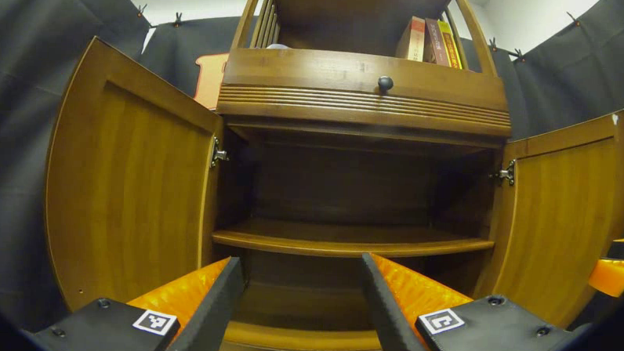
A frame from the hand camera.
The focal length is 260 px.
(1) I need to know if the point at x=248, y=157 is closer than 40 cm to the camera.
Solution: no
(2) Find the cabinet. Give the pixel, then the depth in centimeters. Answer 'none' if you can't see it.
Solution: x=362, y=95, 39 cm
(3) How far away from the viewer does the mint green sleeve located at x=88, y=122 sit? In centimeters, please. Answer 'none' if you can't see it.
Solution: none
